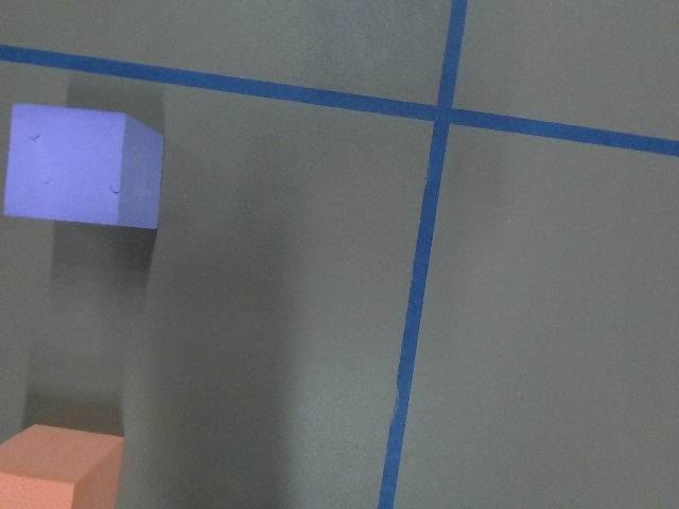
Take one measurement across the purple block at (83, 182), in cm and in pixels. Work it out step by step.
Physical size ≈ 5.9 cm
Edges: (80, 221), (90, 111)
Apparent size = √((90 - 80)² + (221 - 111)²) = 110 px
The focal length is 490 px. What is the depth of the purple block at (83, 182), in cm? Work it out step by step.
Depth = focal length × physical size / apparent size = 490 × 5.9 / 110 = 26.3 cm
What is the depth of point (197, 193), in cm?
32.1
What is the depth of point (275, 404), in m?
0.33
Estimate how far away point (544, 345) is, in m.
0.33
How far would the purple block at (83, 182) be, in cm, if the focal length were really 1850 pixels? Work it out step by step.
Depth = focal length × physical size / apparent size = 1850 × 5.9 / 110 = 99.2 cm
